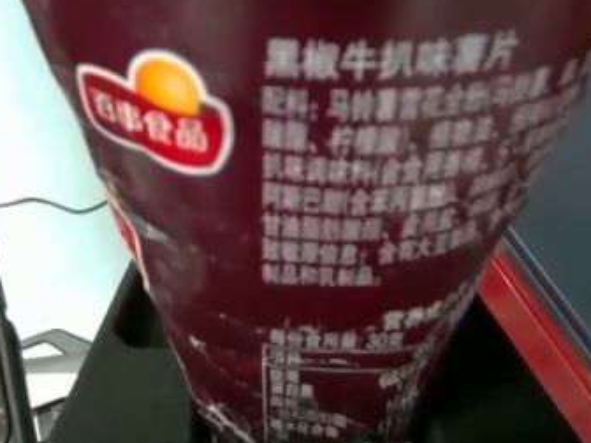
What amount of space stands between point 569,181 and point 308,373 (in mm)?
280

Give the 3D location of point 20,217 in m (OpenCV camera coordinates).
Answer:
(-0.626, -0.009, 1.257)

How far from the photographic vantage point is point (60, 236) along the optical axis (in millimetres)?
1232

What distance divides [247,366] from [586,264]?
258 millimetres

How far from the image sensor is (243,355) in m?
0.066

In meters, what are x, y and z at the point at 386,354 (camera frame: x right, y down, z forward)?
(0.010, 0.015, 0.066)

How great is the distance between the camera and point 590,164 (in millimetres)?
315

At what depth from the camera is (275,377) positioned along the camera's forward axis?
0.223ft

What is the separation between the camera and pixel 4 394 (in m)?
0.363

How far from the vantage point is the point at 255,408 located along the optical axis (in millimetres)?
74

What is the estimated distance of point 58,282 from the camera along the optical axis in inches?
46.65

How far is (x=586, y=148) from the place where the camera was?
32.1 centimetres

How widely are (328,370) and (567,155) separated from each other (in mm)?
291

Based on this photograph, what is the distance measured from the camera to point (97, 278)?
1185 mm

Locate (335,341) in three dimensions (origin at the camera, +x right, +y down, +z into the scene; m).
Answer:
(0.004, 0.013, 0.063)
